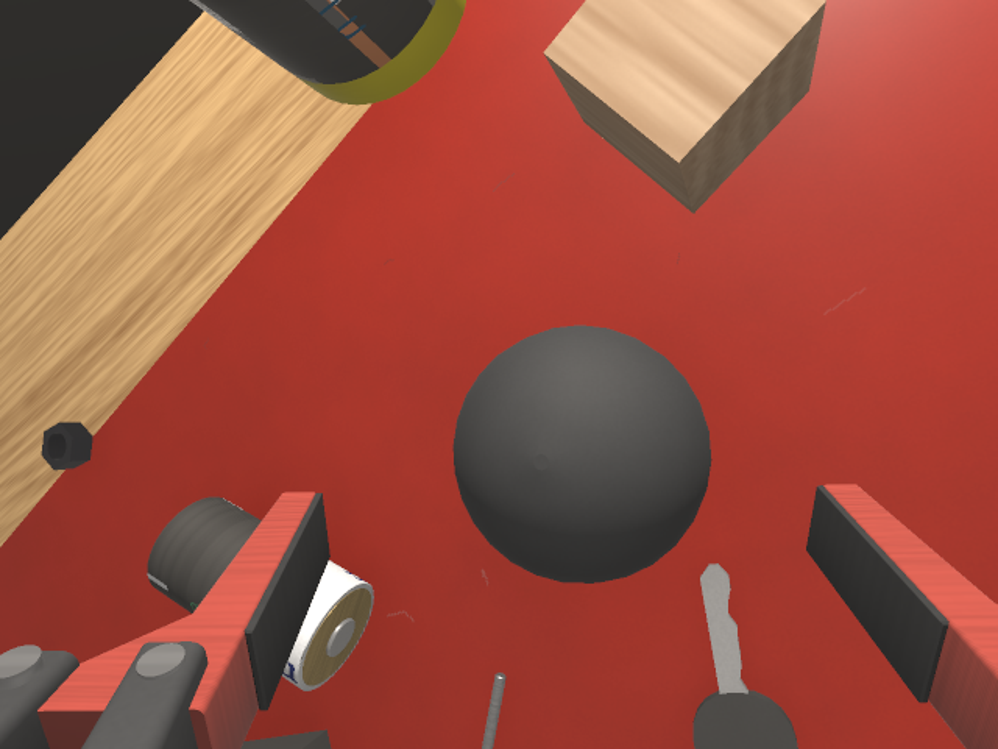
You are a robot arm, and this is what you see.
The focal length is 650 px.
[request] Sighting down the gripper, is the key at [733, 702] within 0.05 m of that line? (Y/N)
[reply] N
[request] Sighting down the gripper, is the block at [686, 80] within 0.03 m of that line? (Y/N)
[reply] N
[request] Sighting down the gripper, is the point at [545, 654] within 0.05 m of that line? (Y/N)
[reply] N
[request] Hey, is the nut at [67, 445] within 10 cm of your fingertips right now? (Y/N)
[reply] N
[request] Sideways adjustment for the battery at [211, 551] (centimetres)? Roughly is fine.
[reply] 10 cm to the left
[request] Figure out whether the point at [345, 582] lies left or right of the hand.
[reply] Left
